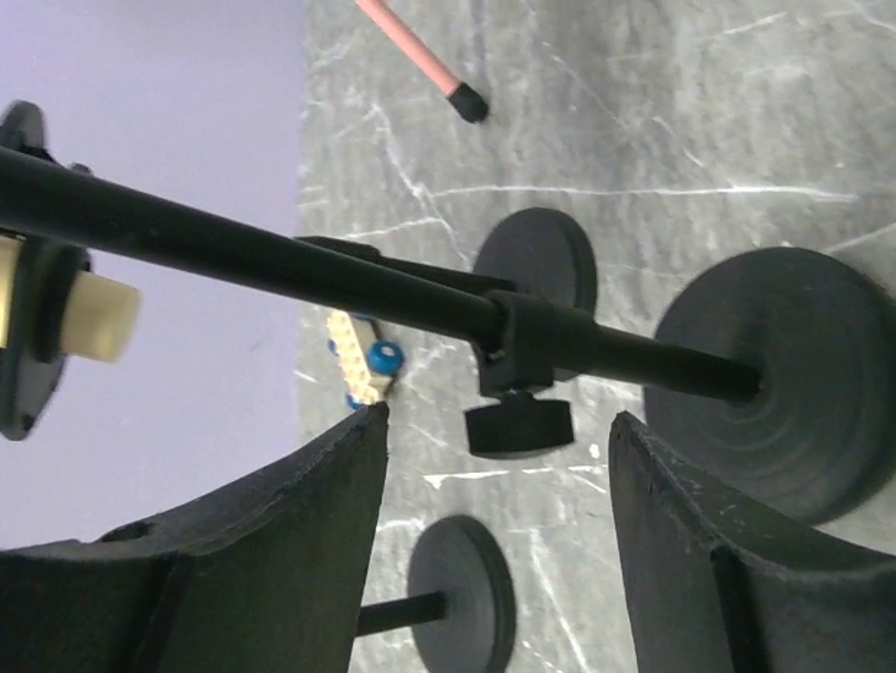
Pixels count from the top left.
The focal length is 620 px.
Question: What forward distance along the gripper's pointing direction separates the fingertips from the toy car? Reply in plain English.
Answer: The toy car: 0.229 m.

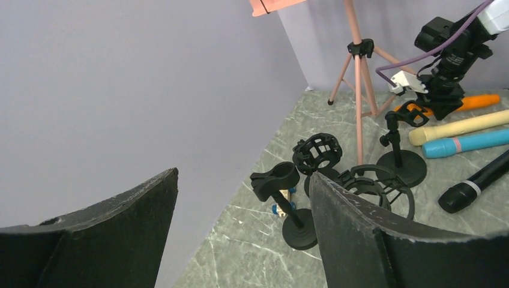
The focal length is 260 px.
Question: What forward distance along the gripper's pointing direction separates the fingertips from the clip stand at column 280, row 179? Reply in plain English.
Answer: The clip stand at column 280, row 179: 0.193 m.

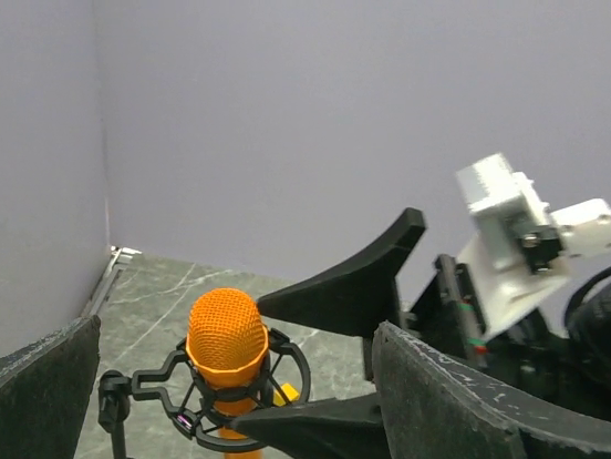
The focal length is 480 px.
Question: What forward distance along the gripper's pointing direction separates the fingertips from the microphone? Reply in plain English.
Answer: The microphone: 0.063 m.

